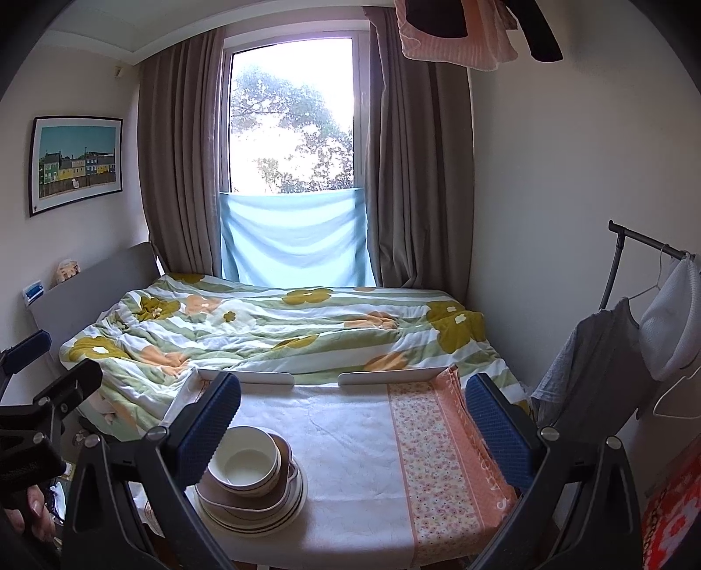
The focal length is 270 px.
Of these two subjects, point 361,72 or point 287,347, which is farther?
point 361,72

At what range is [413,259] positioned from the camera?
59.79 inches

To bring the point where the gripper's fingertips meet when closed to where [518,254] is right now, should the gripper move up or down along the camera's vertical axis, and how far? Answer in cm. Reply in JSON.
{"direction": "up", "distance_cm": 23.2}

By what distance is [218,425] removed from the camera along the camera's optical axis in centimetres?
8.8

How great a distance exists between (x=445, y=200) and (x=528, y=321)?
32.38 inches

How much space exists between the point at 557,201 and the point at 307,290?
130.1 cm

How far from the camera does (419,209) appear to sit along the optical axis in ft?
4.623

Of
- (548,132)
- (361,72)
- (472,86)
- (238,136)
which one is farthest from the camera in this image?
(238,136)

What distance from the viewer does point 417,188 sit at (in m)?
1.356

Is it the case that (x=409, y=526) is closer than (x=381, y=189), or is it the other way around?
(x=409, y=526)

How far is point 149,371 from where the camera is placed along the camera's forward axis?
2.547ft

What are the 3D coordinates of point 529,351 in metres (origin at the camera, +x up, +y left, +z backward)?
(-0.208, -0.718, -0.901)

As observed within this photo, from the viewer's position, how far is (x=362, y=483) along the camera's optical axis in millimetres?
372

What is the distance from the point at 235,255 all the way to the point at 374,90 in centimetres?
138.4

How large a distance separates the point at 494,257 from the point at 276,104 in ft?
5.286

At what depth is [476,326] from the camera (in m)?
0.961

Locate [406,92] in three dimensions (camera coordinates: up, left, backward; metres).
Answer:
(1.124, -0.298, -1.122)

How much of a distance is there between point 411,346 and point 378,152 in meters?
1.065

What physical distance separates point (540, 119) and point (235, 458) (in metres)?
1.327

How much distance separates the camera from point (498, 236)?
114.0 cm

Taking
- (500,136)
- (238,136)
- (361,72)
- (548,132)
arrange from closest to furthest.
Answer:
(548,132) → (500,136) → (361,72) → (238,136)

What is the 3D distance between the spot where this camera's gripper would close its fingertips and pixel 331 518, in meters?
0.349

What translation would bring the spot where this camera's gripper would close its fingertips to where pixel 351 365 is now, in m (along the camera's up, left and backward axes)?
(-0.197, 0.001, -0.810)

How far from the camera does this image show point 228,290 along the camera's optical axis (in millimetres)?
1565

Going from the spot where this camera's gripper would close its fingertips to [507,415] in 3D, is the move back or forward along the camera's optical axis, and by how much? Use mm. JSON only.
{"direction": "back", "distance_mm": 49}

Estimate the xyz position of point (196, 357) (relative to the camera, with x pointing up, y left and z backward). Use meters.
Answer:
(-0.241, 0.652, -0.982)

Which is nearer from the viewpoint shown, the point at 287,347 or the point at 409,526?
the point at 409,526
